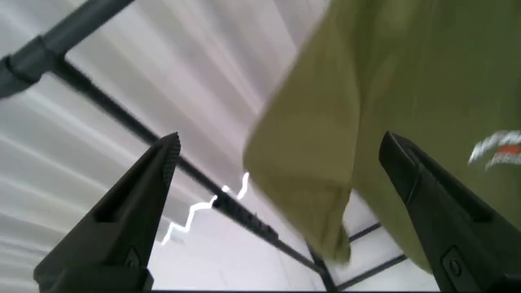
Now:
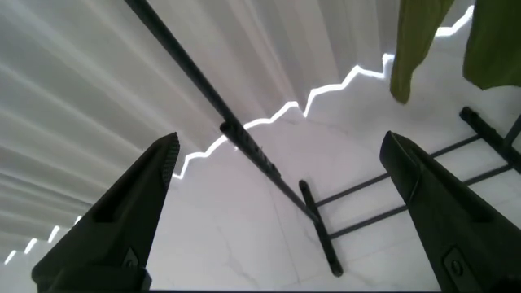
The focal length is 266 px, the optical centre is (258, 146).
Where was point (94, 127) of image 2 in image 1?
[100, 191]
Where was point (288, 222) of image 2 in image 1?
[295, 275]
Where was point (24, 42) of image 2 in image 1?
[38, 124]
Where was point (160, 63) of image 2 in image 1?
[161, 129]
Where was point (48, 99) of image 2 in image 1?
[58, 170]
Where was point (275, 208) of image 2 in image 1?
[281, 260]
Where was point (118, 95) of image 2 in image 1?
[123, 160]
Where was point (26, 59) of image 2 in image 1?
[39, 137]
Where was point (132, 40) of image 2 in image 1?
[134, 111]
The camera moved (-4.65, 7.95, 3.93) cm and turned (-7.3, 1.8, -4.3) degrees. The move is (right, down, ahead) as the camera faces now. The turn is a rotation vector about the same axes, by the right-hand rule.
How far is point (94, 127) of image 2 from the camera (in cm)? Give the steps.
Match in image 1: (100, 191)
Lens distortion: small
Corrected for the turn = (100, 191) rotated by (7.3, -1.8, 4.3) degrees = (89, 145)
Parallax in y = 145 − 127 = 18 px
Pixels from centre = 145 − 146 = -1 px
Depth = (focal length × move down − pixels from centre × move ahead) / parallax = (266 × 7.95 − (-1) × 3.93) / 18 = (2114.7 − (-3.93)) / 18 = 2118.63 / 18 = 117.7 cm
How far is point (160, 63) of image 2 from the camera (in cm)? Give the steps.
Match in image 1: (161, 129)
Lens distortion: small
Corrected for the turn = (161, 129) rotated by (7.3, -1.8, 4.3) degrees = (152, 86)
Parallax in y = 86 − 63 = 23 px
Pixels from centre = 86 − 146 = -60 px
Depth = (focal length × move down − pixels from centre × move ahead) / parallax = (266 × 7.95 − (-60) × 3.93) / 23 = (2114.7 − (-235.8)) / 23 = 2350.5 / 23 = 102.2 cm
